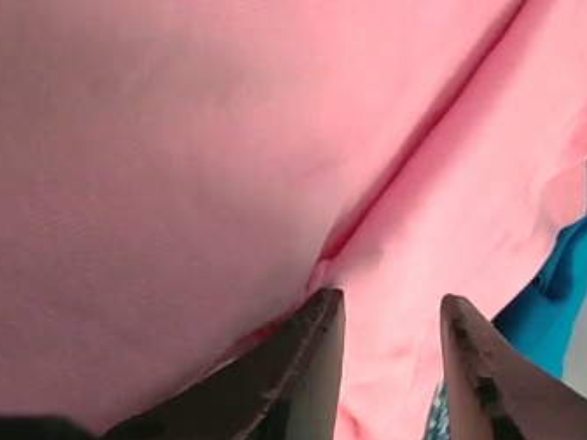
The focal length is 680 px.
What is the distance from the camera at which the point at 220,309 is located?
12.3cm

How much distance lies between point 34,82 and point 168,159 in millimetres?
25

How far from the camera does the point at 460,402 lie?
0.323ft

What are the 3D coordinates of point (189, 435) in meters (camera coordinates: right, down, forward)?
(-0.010, 0.022, 0.073)

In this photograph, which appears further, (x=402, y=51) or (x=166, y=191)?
(x=402, y=51)

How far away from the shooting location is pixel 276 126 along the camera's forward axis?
0.120 metres

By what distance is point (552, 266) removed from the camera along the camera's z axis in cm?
37.3

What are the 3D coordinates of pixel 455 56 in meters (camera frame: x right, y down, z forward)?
(0.042, -0.043, 0.174)

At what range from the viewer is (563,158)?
0.882 ft

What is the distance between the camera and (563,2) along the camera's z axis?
20.5 centimetres

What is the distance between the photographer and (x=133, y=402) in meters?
0.111

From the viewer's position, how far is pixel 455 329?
11.3 cm

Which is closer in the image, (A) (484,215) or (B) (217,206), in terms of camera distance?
(B) (217,206)

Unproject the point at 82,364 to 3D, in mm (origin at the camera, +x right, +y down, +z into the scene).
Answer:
(-29, 20, 100)

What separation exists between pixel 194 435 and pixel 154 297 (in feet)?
0.125

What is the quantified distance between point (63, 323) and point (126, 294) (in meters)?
0.010

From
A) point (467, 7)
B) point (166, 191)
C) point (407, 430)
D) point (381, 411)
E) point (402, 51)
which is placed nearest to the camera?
point (166, 191)

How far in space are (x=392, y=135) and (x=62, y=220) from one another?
0.294 ft

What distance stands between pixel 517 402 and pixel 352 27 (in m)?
0.077

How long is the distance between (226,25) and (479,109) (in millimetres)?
103

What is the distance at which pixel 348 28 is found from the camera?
0.127 m

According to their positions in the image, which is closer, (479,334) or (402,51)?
(479,334)

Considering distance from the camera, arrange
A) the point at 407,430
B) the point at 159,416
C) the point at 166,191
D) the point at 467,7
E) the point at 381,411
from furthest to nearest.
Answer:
the point at 407,430
the point at 381,411
the point at 467,7
the point at 166,191
the point at 159,416
